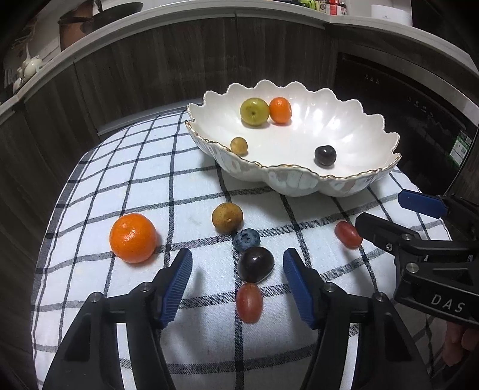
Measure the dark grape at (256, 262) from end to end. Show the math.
True size ≈ 2.8 cm
Opposite edges: (250, 283), (261, 246)
Size in pixels = √((261 − 250)² + (283 − 246)²) = 39 px
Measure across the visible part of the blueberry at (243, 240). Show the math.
True size ≈ 2.2 cm
Opposite edges: (233, 245), (258, 234)
Size in pixels = √((258 − 233)² + (245 − 234)²) = 27 px
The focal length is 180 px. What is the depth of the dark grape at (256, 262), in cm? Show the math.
Depth = focal length × true size ÷ size in pixels = 180 × 2.8 ÷ 39 = 12.9 cm
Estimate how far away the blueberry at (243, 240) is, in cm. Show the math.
Depth = focal length × true size ÷ size in pixels = 180 × 2.2 ÷ 27 = 14.7 cm
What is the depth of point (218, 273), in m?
0.139
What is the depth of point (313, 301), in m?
0.067
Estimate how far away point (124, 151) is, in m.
0.268
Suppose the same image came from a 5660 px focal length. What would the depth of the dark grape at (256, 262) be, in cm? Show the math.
Depth = focal length × true size ÷ size in pixels = 5660 × 2.8 ÷ 39 = 406.4 cm
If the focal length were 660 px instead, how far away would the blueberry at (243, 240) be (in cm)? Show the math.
Depth = focal length × true size ÷ size in pixels = 660 × 2.2 ÷ 27 = 53.8 cm
